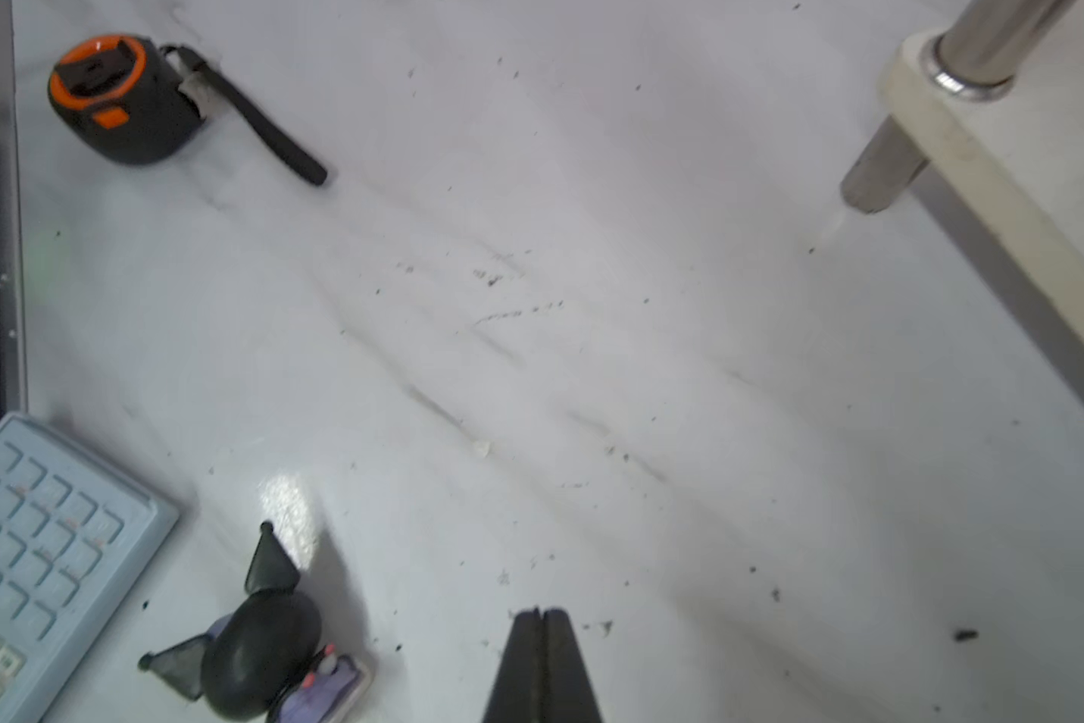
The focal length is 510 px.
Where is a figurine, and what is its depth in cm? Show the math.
Position in the image: (264, 667)
Edges: (227, 615), (342, 719)
Size in pixels = sqrt((342 - 227)**2 + (719 - 615)**2) = 155 px
Actual size ~ 4.8 cm
Distance from the camera = focal length * actual size / size in pixels = 510 * 4.8 / 155 = 15.8 cm
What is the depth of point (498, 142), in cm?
26.0
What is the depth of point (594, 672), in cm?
17.5
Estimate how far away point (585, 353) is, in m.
0.22
